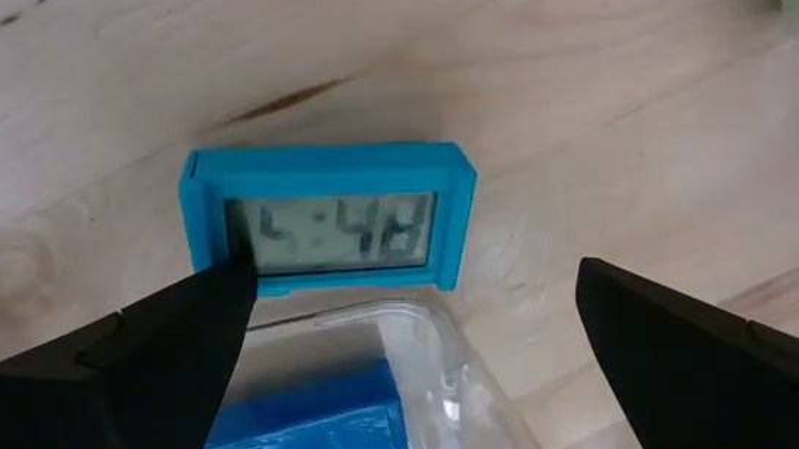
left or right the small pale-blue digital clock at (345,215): left
